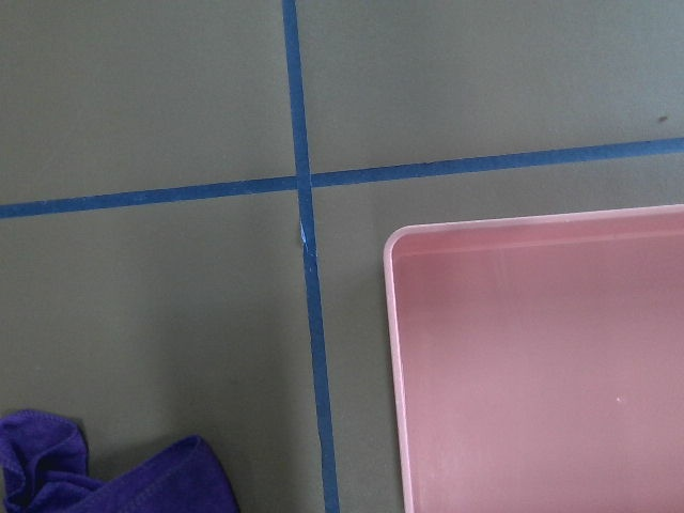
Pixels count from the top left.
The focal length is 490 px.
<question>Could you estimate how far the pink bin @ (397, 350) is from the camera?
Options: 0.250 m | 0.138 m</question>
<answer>0.250 m</answer>
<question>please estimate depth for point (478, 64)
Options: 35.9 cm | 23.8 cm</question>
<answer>35.9 cm</answer>
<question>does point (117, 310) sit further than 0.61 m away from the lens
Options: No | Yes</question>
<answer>No</answer>
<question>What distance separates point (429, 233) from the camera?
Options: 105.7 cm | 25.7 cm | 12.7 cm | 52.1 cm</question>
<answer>25.7 cm</answer>
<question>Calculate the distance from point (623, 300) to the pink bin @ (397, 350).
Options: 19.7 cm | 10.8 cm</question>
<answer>19.7 cm</answer>
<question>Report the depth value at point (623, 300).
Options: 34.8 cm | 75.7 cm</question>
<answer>34.8 cm</answer>
